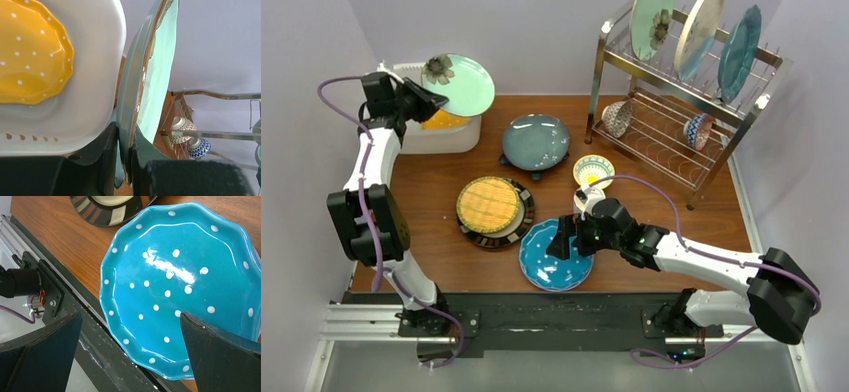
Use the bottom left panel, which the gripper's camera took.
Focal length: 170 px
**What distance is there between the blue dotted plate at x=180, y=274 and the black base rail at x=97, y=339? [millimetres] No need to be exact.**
200 mm

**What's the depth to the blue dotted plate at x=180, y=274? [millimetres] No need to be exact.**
191 mm

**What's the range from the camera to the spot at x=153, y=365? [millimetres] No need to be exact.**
214 mm

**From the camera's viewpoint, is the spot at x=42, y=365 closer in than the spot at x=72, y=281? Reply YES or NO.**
YES

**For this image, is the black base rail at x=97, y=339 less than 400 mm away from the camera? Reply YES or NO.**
YES

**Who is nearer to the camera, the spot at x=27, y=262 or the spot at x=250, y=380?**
The spot at x=250, y=380

